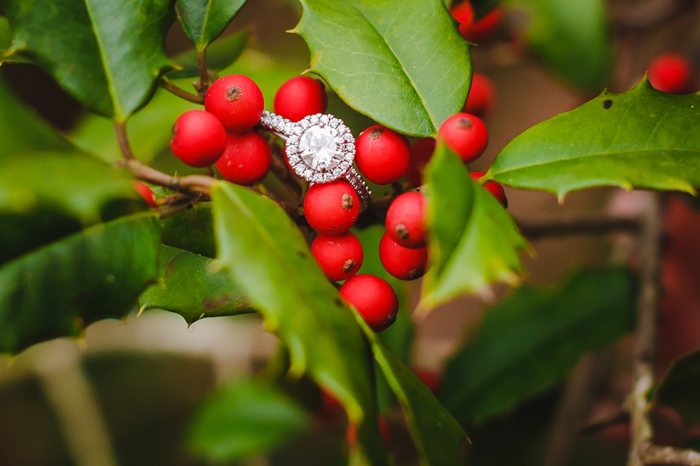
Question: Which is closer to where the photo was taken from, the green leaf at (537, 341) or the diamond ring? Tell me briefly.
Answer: Going with the diamond ring.

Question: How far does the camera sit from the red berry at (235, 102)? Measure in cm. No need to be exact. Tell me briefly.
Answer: Roughly 10 cm.

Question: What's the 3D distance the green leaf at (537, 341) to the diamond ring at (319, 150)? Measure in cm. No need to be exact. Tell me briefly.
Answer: About 9 cm.

